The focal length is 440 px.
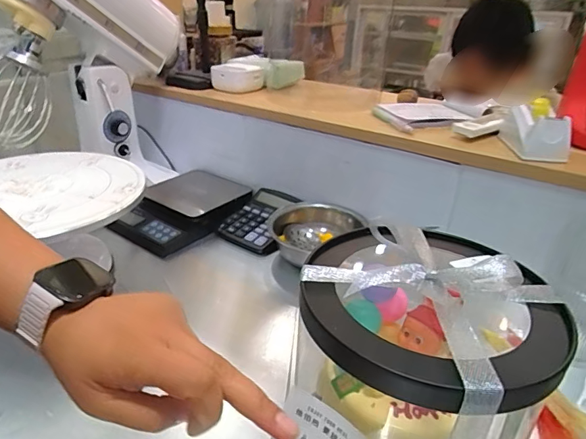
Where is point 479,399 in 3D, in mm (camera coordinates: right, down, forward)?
(99, 96, 241)

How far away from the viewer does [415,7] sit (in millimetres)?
2166

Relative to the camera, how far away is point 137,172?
2.131 ft

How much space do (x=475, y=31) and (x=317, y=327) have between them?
1022 mm

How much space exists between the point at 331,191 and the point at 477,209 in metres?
0.241

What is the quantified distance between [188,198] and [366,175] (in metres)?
0.331

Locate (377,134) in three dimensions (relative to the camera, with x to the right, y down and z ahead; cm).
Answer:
(12.9, -13.0, 68.0)

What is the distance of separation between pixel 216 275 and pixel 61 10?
506 mm

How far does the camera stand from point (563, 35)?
2.103m

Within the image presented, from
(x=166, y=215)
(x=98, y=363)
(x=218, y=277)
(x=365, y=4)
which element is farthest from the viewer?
(x=365, y=4)

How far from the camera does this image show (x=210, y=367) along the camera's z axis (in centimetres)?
24.1

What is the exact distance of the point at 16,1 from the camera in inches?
25.67

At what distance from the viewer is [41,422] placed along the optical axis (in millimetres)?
420

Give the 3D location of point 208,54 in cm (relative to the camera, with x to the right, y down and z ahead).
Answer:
(-20.0, -38.6, 101.4)

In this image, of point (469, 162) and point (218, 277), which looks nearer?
point (469, 162)

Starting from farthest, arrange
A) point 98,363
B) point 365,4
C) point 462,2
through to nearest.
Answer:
point 365,4 > point 462,2 > point 98,363

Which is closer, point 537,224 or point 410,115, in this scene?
point 537,224

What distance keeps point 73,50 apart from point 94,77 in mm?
306

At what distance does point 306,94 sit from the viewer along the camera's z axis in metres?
0.910

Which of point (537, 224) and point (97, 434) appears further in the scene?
point (537, 224)

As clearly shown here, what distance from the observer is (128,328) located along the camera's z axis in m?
0.248

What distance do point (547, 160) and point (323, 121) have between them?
0.321 m

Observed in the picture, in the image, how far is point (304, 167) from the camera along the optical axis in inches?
31.07
